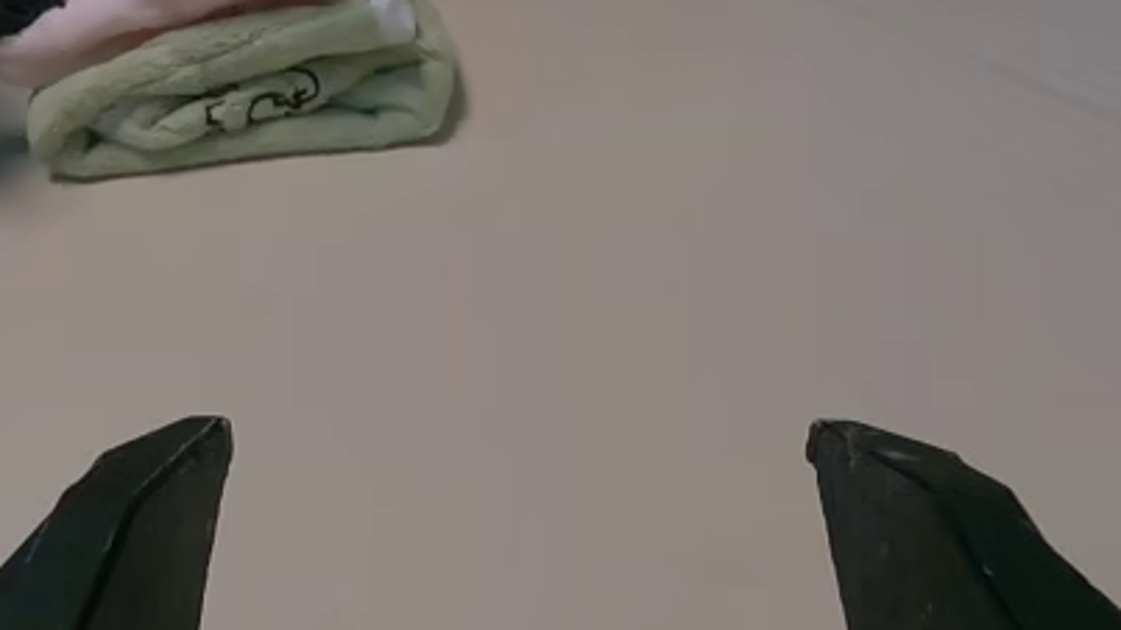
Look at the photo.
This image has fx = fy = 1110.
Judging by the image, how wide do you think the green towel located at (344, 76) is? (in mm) It measures about 61 millimetres.
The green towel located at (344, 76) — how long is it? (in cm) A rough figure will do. close to 19 centimetres
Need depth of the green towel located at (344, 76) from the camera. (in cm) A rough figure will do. Roughly 50 centimetres.
